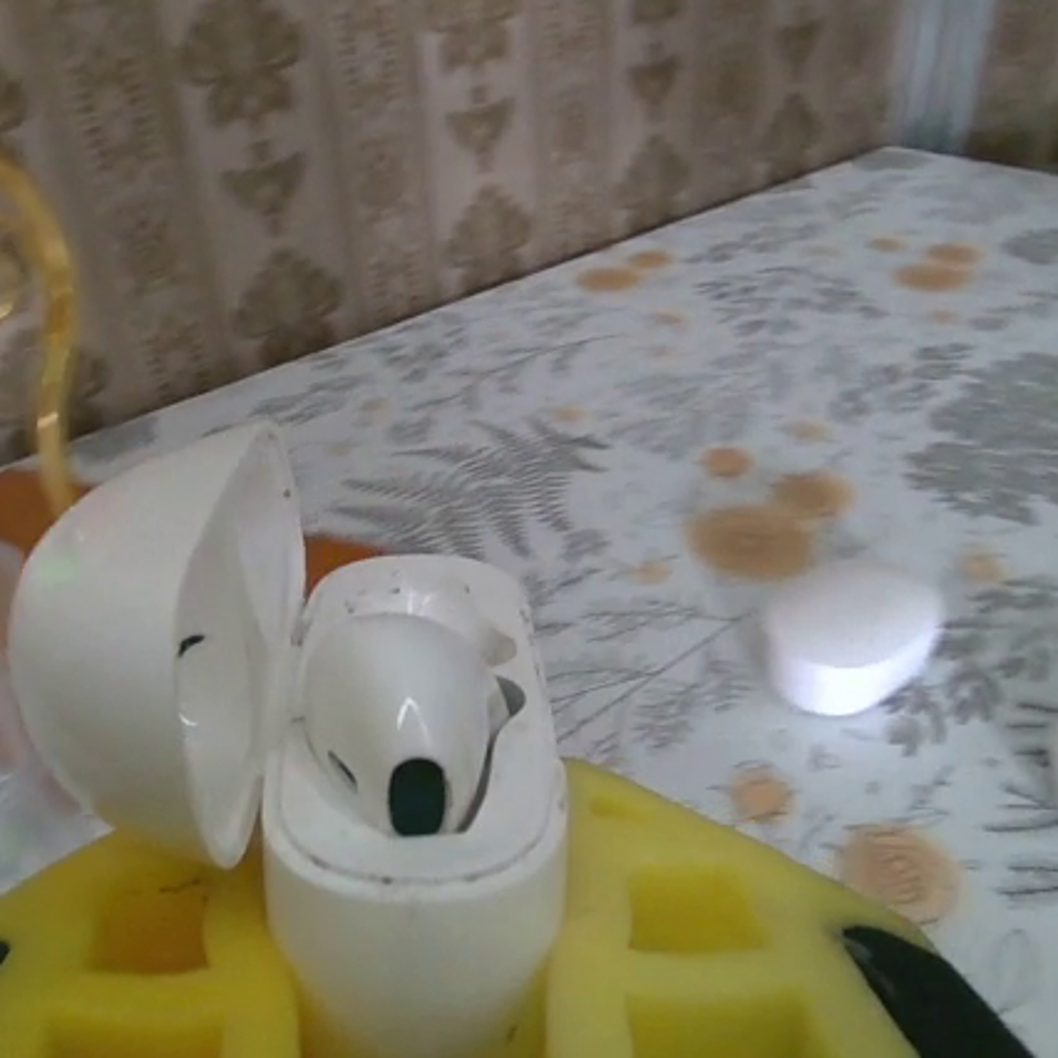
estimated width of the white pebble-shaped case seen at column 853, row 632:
0.055 meters
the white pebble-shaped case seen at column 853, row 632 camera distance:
0.289 meters
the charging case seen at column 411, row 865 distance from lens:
0.056 meters
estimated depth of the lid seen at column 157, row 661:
0.056 meters
